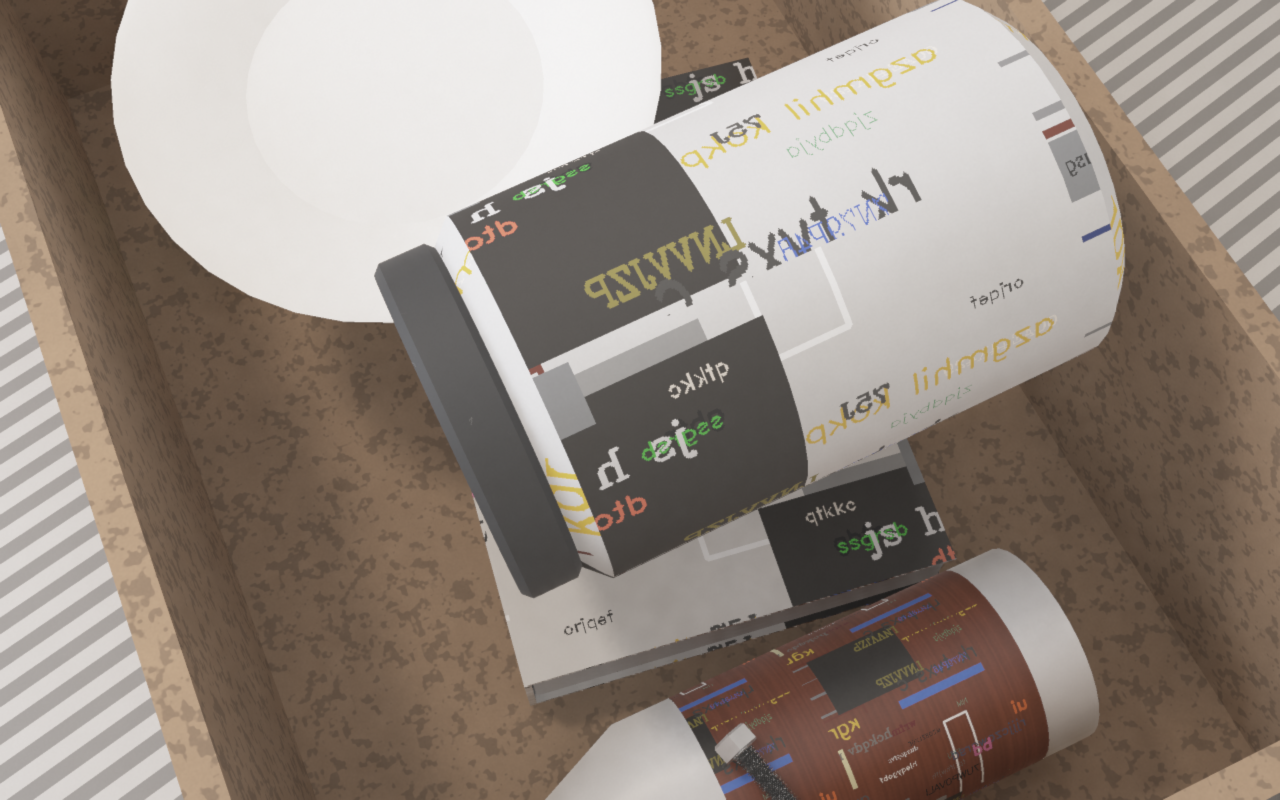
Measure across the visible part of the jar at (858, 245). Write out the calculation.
Actual size ≈ 14.7 cm
Edge pixels: (445, 435), (1094, 137)
Apparent size = √((1094 − 445)² + (435 − 137)²) = 714 px
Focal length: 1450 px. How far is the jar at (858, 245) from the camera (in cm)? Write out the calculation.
Distance from the camera = focal length × actual size ÷ apparent size = 1450 × 14.7 ÷ 714 = 29.9 cm
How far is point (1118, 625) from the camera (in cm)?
42.1
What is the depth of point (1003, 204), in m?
0.295
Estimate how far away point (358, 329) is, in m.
0.465
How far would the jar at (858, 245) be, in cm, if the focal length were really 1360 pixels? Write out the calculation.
Distance from the camera = focal length × actual size ÷ apparent size = 1360 × 14.7 ÷ 714 = 28.0 cm
